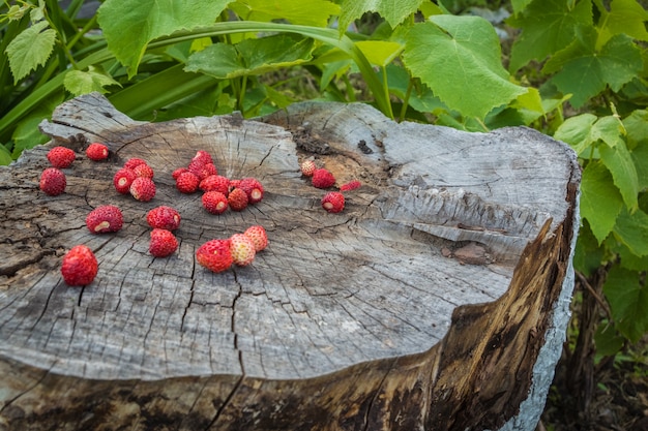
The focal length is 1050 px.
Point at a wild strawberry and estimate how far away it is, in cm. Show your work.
Position in the image: (79, 266)
Edges: (75, 285), (84, 245)
Size in pixels = √((84 - 75)² + (285 - 245)²) = 41 px
Actual size ≈ 1.7 cm
Depth = focal length · actual size / size in pixels = 1050 · 1.7 / 41 = 43.5 cm
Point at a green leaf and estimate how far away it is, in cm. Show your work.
Position in the image: (251, 56)
Edges: (184, 68), (313, 47)
Size in pixels = √((313 - 184)² + (68 - 47)²) = 131 px
Actual size ≈ 7.9 cm
Depth = focal length · actual size / size in pixels = 1050 · 7.9 / 131 = 63.3 cm
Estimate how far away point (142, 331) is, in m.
0.412
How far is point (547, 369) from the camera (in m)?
0.540
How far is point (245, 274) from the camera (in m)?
0.462
